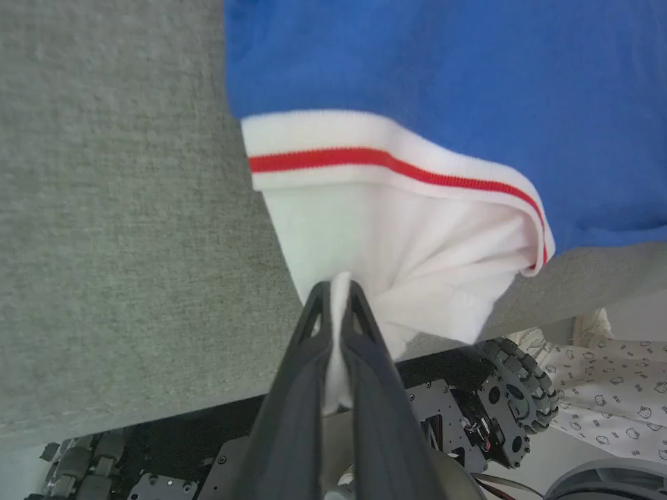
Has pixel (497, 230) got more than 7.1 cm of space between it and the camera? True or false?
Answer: true
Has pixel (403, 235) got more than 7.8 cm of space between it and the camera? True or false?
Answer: true
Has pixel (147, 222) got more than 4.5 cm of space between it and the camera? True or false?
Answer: true
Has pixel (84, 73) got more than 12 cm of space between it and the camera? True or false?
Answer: false
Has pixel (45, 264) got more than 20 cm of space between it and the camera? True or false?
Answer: false
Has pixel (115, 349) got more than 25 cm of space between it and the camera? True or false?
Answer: false
